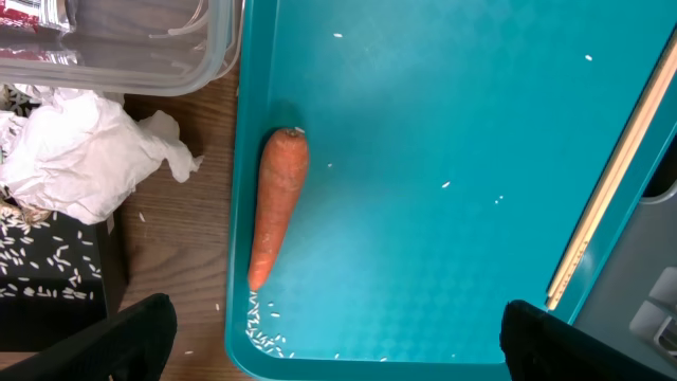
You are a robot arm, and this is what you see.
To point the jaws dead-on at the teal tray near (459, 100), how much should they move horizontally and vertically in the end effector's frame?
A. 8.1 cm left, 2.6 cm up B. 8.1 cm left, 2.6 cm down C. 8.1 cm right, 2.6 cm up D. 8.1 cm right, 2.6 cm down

C

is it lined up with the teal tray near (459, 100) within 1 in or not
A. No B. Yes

A

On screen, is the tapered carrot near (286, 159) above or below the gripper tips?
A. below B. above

B

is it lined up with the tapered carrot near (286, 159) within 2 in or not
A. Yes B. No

A

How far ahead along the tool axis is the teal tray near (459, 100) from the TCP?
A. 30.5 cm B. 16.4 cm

B

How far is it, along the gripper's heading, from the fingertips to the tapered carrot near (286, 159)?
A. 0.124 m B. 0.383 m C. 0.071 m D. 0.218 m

A

